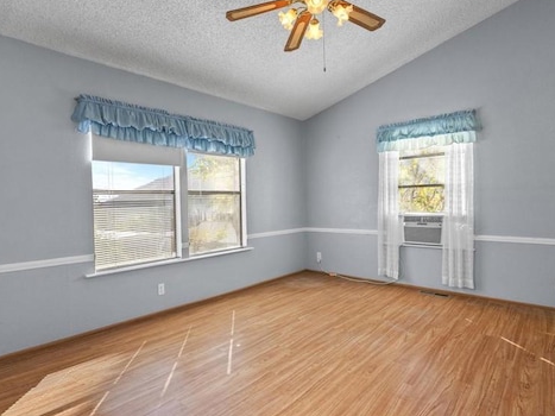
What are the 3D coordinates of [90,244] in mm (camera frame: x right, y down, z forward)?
(-1829, 350, 3194)

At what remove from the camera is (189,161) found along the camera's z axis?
4122 mm

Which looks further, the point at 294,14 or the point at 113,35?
the point at 113,35

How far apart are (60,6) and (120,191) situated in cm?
170

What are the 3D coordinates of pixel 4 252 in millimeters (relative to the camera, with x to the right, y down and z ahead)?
(-2270, 366, 2681)

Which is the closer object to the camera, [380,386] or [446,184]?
[380,386]

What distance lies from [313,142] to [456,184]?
92.8 inches

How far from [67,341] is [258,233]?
108 inches

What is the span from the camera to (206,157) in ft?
14.3

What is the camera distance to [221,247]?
4.56 meters

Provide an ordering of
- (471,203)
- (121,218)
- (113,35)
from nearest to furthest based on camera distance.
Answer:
(113,35) < (121,218) < (471,203)

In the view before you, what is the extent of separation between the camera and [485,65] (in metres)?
4.13

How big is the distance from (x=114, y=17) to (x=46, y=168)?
1446 millimetres

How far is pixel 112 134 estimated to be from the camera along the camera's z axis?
10.6ft

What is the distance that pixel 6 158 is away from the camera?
2.68m

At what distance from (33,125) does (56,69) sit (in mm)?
572

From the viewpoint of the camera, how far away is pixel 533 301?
3.95m

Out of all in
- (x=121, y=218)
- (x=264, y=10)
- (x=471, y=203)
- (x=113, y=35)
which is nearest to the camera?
(x=264, y=10)

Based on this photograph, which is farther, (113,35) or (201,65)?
(201,65)

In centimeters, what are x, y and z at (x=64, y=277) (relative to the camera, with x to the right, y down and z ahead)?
(-197, 64, 303)

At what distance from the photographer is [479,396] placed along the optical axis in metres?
2.23

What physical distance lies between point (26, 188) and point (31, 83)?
918 mm

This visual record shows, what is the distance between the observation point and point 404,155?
477cm
